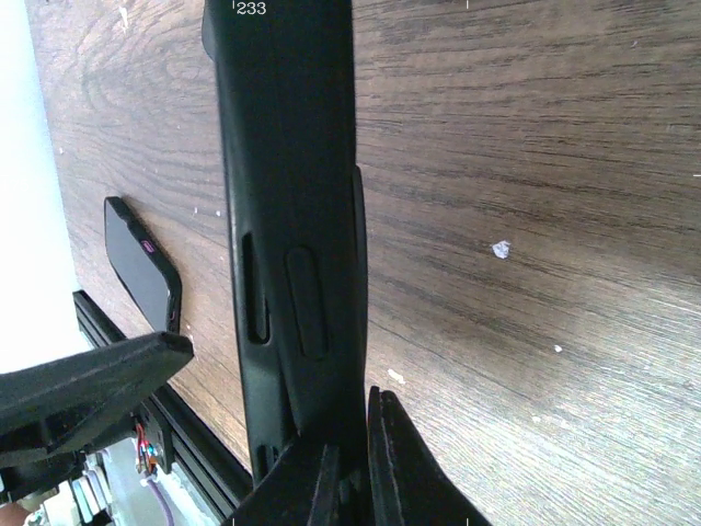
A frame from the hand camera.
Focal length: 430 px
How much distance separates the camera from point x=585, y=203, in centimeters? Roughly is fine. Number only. 12
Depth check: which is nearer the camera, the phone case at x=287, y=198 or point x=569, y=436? phone case at x=287, y=198
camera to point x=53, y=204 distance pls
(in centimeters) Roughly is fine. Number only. 67
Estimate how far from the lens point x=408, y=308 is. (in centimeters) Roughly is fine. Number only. 17
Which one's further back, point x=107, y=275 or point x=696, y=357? point x=107, y=275
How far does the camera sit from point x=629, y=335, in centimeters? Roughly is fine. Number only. 12
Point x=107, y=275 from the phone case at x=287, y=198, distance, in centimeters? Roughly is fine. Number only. 55
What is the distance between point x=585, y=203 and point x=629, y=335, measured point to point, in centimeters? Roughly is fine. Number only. 4
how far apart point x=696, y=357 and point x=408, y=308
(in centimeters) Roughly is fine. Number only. 9
